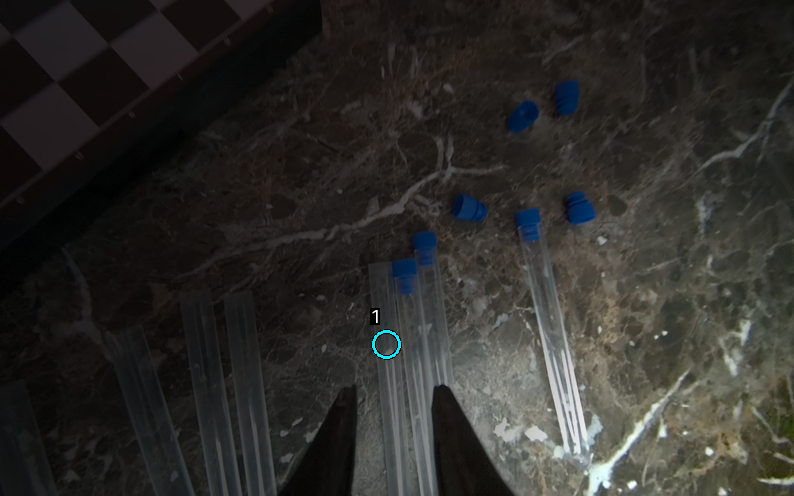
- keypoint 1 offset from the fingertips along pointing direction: 0.07 metres
